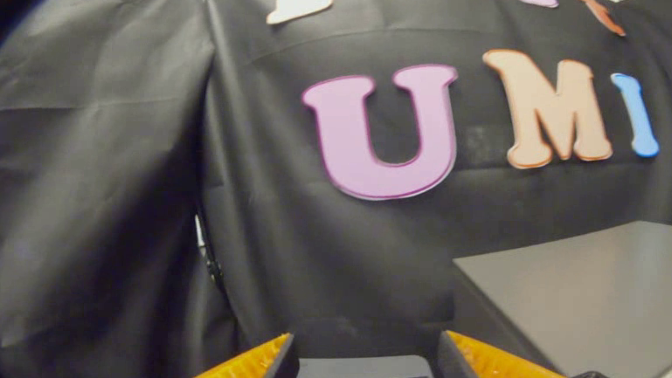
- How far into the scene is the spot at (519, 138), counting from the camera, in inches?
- 11 inches.
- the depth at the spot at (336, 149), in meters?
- Estimated at 0.33 meters.
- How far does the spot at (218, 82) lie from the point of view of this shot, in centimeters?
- Its depth is about 37 centimeters.
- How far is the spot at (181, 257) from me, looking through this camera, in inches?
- Roughly 15 inches from the viewpoint.
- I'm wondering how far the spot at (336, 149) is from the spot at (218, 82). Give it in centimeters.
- Looks like 22 centimeters.
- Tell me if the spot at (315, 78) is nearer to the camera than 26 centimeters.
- no
